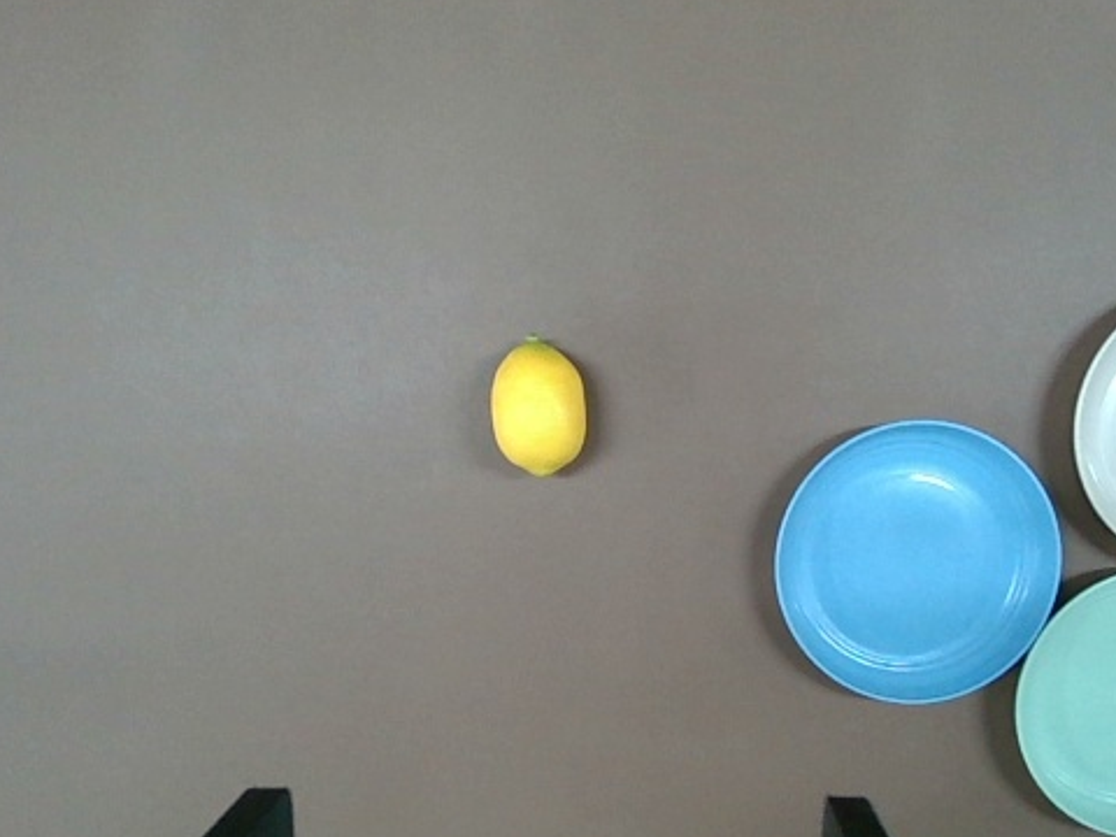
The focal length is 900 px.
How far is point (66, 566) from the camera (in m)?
0.652
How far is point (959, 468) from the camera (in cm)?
63.0
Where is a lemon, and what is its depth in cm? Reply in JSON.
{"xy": [540, 410], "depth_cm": 57.9}
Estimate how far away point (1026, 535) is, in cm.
62.7
